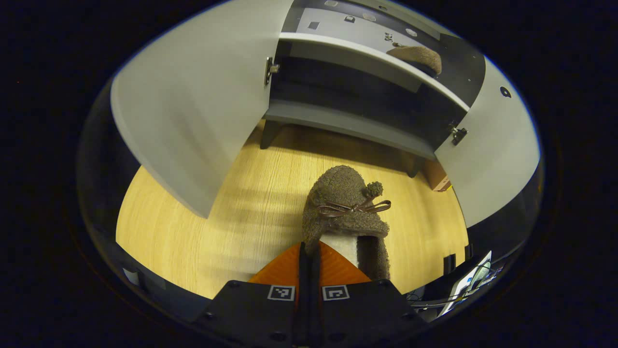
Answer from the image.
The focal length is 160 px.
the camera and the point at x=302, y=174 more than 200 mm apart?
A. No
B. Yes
B
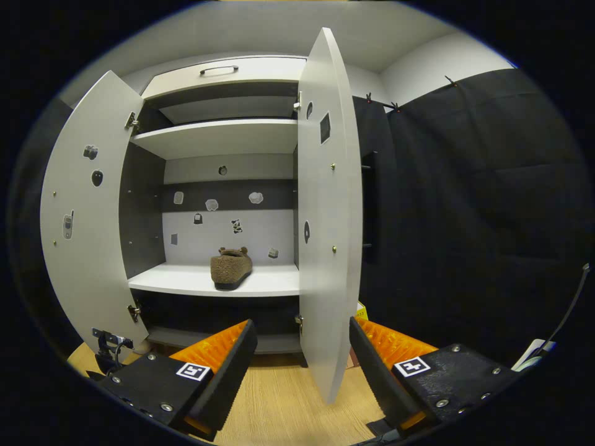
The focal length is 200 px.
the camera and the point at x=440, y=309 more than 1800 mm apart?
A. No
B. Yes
A
